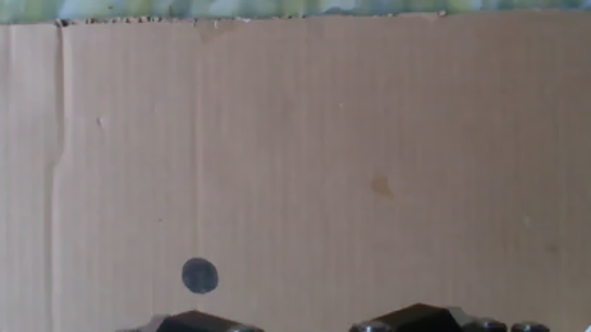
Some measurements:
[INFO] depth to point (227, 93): 0.414 metres.
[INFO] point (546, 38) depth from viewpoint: 0.409 metres.
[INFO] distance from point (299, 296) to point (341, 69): 0.139 metres.
